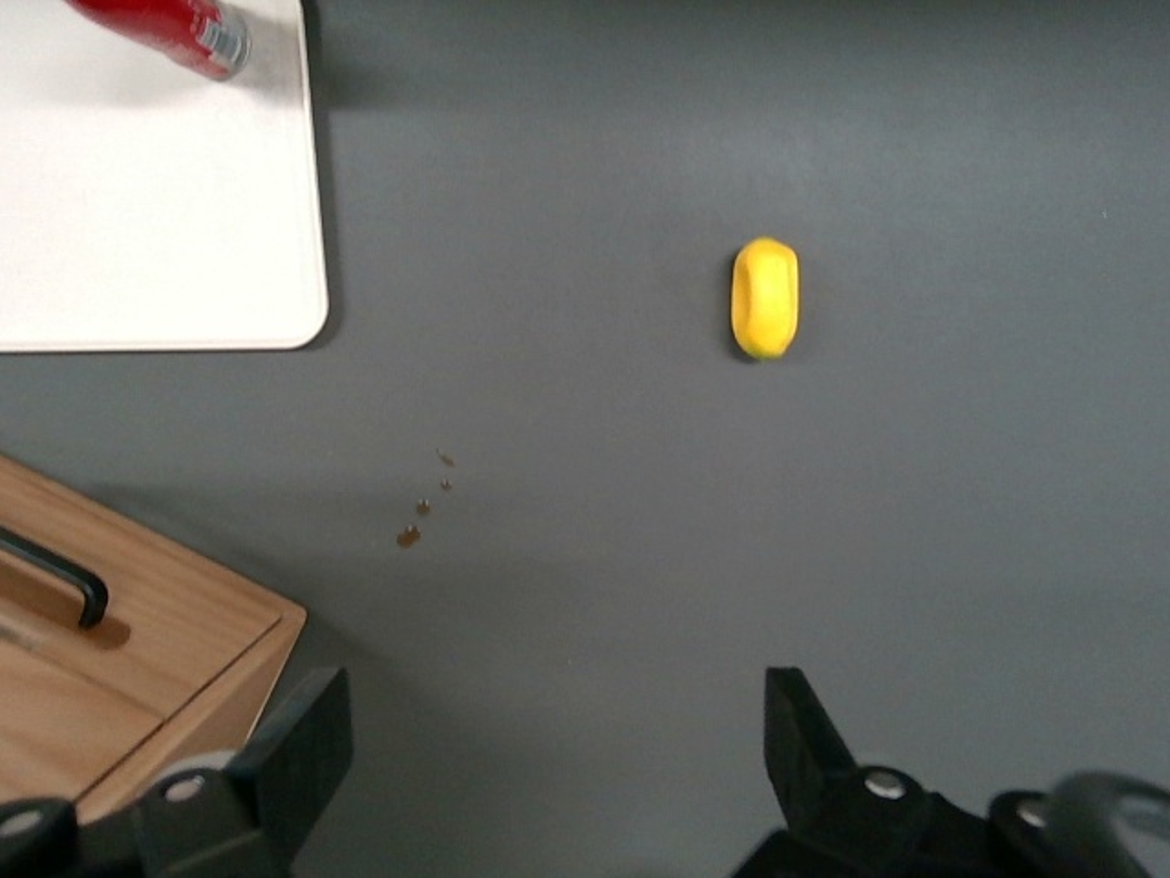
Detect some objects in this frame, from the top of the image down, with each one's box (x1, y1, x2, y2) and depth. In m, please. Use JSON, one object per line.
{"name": "white tray", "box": [0, 0, 327, 351], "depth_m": 0.518}
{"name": "yellow object", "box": [731, 238, 799, 359], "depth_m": 0.478}
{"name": "wooden box", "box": [0, 457, 305, 821], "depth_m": 0.474}

